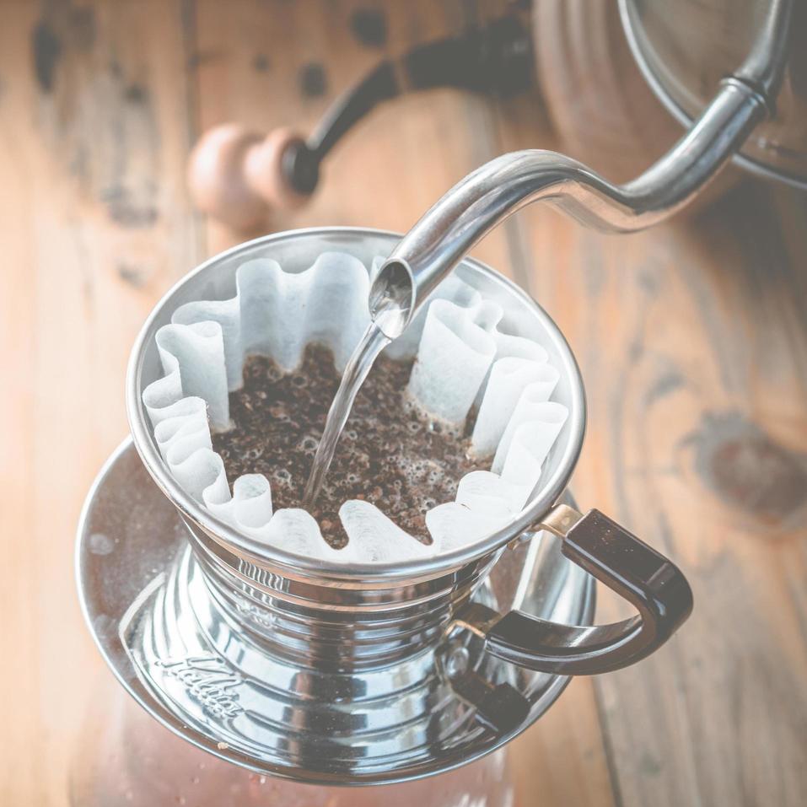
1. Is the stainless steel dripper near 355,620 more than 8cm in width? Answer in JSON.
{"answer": true}
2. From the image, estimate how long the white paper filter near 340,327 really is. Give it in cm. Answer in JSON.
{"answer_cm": 9.2}
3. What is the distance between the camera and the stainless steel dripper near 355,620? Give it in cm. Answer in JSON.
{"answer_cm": 38.9}
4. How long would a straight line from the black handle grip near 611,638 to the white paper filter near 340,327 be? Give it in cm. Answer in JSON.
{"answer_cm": 9.8}
